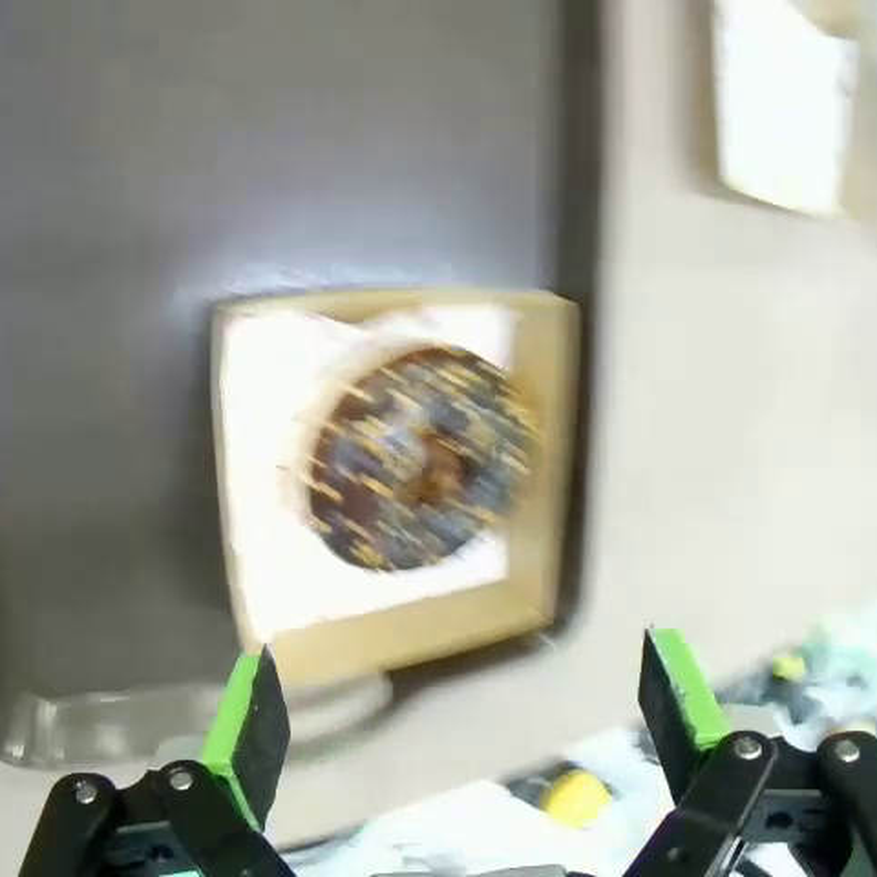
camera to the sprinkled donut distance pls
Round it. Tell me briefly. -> The depth is 24 centimeters.
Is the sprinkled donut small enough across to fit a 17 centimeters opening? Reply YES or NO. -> YES
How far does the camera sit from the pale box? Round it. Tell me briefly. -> Somewhere near 33 centimeters.
